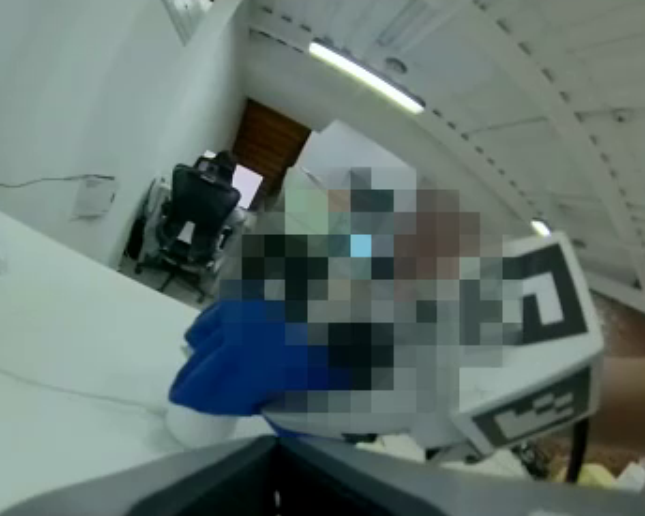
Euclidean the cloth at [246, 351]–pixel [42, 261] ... 0.438 metres
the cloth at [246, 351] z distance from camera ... 0.148 metres
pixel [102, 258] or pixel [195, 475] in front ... pixel [195, 475]
